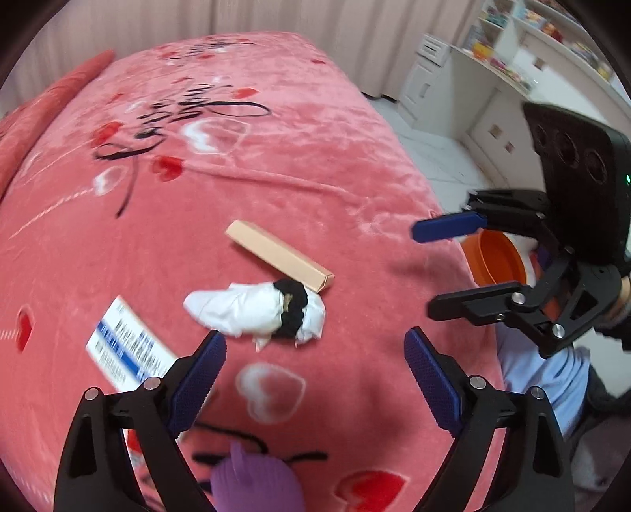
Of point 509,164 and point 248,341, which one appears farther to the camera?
point 509,164

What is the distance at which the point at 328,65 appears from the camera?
478 millimetres

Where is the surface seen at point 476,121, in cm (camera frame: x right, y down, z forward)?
(124.2, -114.6, 126.7)

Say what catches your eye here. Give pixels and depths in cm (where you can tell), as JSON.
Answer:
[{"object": "pink bedspread", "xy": [276, 165], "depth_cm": 25.3}, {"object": "long beige box", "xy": [277, 256], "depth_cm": 17.6}, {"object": "crumpled white tissue", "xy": [252, 312], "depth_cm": 14.8}, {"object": "orange bin", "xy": [495, 257], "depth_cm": 58.6}, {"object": "black hair tie", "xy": [293, 311]}]

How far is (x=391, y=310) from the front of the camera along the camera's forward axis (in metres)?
0.197

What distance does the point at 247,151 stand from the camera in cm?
26.0

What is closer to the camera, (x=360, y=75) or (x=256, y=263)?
(x=256, y=263)

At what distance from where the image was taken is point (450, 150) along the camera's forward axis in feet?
4.440

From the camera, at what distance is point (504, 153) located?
114.7 cm

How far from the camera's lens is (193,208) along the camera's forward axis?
0.215m

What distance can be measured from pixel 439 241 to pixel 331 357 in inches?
7.05

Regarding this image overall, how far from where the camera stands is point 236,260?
0.198 metres

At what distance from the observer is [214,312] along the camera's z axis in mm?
152

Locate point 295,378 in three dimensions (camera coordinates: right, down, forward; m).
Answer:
(-0.013, 0.077, 0.163)

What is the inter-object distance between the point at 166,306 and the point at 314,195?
0.577 feet

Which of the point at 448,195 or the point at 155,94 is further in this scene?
the point at 448,195

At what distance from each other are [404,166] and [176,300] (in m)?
0.326

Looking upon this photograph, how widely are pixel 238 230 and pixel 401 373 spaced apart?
0.568 ft
